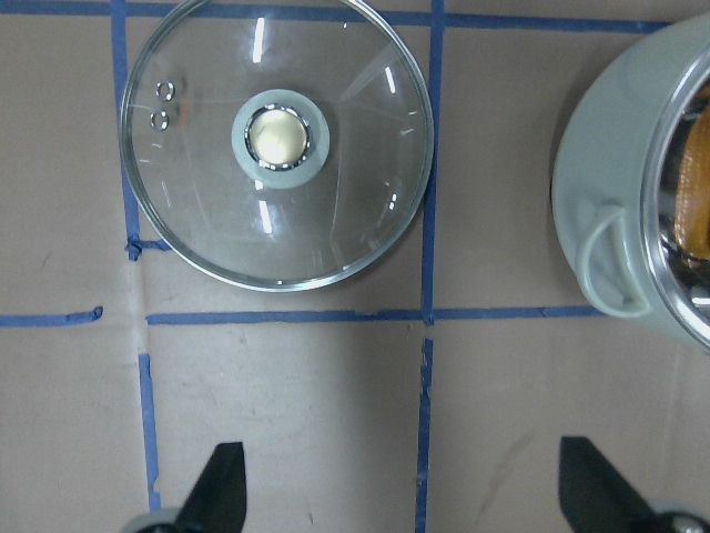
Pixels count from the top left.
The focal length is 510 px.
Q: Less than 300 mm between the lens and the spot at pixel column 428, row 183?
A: no
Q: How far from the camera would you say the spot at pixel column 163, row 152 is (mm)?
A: roughly 400 mm
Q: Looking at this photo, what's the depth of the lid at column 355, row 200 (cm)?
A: roughly 42.0 cm
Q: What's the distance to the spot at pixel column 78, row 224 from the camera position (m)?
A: roughly 0.405 m
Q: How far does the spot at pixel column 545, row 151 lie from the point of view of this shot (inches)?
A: roughly 16.8 in
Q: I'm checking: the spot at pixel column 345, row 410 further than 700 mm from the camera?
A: no
